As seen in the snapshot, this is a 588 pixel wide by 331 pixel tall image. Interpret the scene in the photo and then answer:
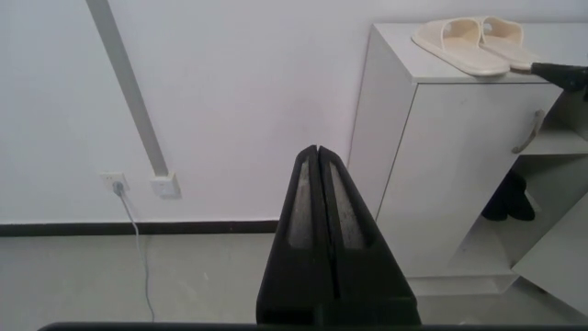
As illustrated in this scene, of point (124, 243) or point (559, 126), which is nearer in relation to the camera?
point (559, 126)

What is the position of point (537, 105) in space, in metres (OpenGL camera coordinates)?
(0.413, 0.108, -0.487)

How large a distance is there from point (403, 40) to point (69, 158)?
0.890 meters

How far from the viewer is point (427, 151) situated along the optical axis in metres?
0.530

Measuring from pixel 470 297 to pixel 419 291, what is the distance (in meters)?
0.178

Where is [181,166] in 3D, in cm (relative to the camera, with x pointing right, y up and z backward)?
(-31.6, 0.8, -85.7)

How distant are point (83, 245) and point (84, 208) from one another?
5.91 inches

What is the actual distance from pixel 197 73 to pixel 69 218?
0.697 meters

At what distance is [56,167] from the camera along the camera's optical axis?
833mm

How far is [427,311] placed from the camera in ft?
3.049

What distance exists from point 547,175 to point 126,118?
1.070 meters

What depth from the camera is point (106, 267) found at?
95.5 cm

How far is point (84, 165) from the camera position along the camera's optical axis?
83.2cm

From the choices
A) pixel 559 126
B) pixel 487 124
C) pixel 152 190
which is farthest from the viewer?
pixel 152 190

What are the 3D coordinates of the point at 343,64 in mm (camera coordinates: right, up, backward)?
(122, 246, -697)

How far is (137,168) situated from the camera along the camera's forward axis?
2.794ft

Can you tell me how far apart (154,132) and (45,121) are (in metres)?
0.264

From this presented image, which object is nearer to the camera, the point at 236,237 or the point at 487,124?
the point at 487,124

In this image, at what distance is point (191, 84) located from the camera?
70.3cm

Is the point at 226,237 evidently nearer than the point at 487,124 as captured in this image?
No

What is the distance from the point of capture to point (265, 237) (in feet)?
3.447

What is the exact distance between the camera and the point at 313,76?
28.00 inches

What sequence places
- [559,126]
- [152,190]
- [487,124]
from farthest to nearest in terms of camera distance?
[152,190] > [559,126] > [487,124]
